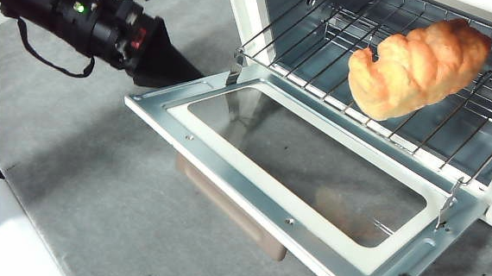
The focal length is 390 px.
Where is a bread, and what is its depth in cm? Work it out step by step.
Pixel: (421, 67)
Opposite edges: (351, 93), (488, 39)
Span in pixels = √((488 − 351)² + (93 − 39)²) = 147 px
Real span ≈ 11.3 cm
Distance from the camera = focal length × real span ÷ span in pixels = 390 × 11.3 ÷ 147 = 30.0 cm
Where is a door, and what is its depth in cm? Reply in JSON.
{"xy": [279, 187], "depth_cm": 28.9}
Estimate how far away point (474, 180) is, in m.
0.312
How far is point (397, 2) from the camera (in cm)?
45.3
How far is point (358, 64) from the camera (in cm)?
30.5
